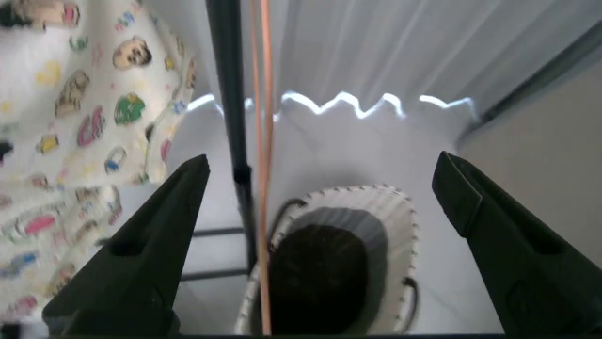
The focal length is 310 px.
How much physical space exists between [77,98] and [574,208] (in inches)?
51.10

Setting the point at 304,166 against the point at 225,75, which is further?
the point at 304,166

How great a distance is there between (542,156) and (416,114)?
0.508 meters

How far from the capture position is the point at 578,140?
0.919 m

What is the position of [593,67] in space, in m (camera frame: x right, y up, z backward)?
(0.871, 0.294, -0.875)

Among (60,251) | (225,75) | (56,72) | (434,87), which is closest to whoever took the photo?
(225,75)

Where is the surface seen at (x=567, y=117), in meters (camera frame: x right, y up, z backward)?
(0.857, 0.159, -0.940)

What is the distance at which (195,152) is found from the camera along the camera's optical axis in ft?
3.875

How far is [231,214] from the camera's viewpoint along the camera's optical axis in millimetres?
1115

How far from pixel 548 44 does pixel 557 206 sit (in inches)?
22.36

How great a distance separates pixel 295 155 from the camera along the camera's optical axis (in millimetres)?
1231

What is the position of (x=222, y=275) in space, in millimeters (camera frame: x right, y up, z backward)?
(-254, -368, -1038)

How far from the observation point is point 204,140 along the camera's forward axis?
1.197 m

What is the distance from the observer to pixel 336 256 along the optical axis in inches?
41.66

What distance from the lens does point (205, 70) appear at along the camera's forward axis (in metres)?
1.076

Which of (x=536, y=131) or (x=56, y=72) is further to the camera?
(x=536, y=131)

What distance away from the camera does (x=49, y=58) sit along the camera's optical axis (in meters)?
0.277

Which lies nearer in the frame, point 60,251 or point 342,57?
point 60,251

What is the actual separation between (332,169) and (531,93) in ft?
2.463

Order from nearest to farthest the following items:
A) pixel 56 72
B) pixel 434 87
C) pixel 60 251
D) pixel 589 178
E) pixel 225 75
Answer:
pixel 225 75, pixel 56 72, pixel 60 251, pixel 589 178, pixel 434 87

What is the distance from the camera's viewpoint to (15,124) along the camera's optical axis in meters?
0.280

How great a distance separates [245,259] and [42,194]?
766mm

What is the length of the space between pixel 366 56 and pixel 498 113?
661mm
